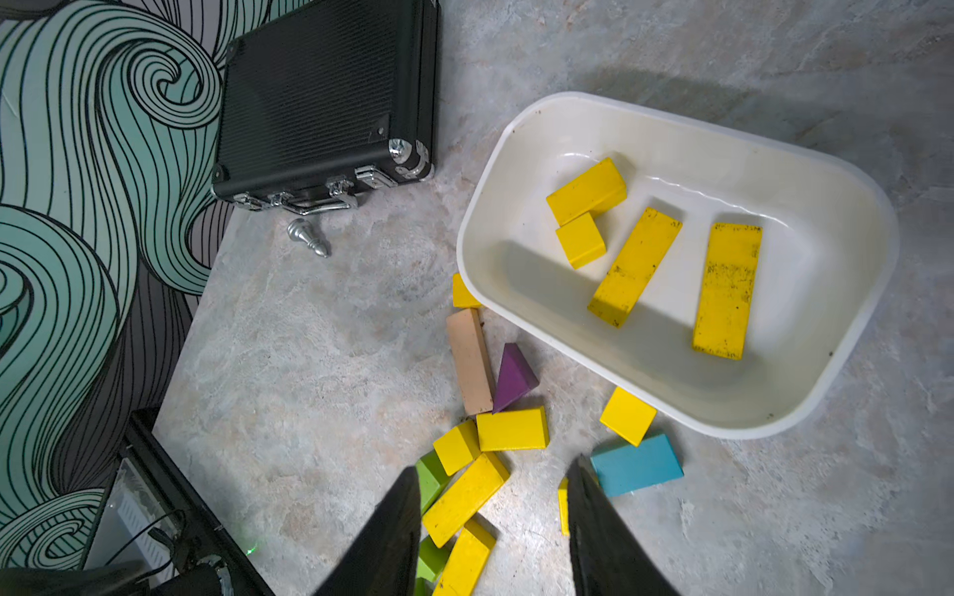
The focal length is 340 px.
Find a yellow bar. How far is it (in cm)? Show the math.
Pixel: (485, 477)
Endpoints: (429, 533), (500, 461)
Span in pixels = sqrt((500 - 429)^2 + (533 - 461)^2) = 101 px
True span: about 9.3 cm
Distance from the camera = focal length * true span / span in pixels = 340 * 9.3 / 101 = 31.3 cm
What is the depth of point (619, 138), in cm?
26.3
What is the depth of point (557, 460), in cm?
28.8
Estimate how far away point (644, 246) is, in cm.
26.6
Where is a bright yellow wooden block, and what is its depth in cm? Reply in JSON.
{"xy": [733, 241], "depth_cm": 24.4}
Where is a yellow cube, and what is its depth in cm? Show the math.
Pixel: (594, 193)
Endpoints: (576, 178), (598, 214)
Span in pixels = sqrt((598 - 576)^2 + (214 - 178)^2) = 42 px
True span: about 3.4 cm
Distance from the camera = focal length * true span / span in pixels = 340 * 3.4 / 42 = 27.5 cm
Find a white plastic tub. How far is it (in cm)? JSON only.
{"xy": [707, 172], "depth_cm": 24.5}
